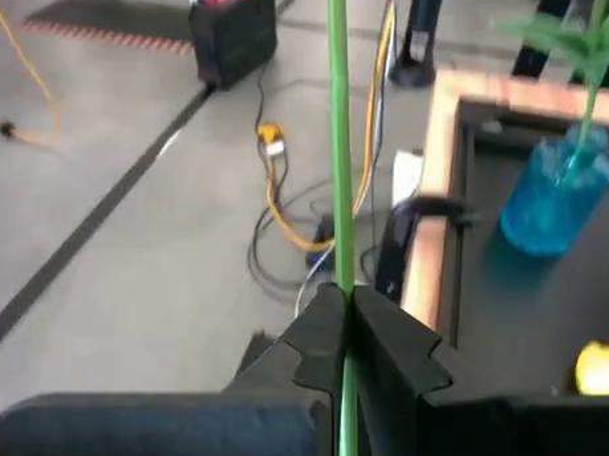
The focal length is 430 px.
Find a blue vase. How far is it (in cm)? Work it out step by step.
Pixel: (568, 175)
Endpoints: (528, 253), (590, 130)
Size in pixels = √((590 - 528)² + (253 - 130)²) = 138 px
Real size ≈ 11.5 cm
Distance = focal length × real size / size in pixels = 430 × 11.5 / 138 = 35.8 cm
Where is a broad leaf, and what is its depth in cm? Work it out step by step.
Pixel: (557, 40)
Endpoints: (515, 19), (586, 52)
Size in pixels = √((586 - 515)² + (52 - 19)²) = 78 px
Real size ≈ 4.3 cm
Distance = focal length × real size / size in pixels = 430 × 4.3 / 78 = 23.7 cm
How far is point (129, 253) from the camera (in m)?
1.446
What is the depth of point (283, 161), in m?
1.778
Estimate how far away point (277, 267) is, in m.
1.422
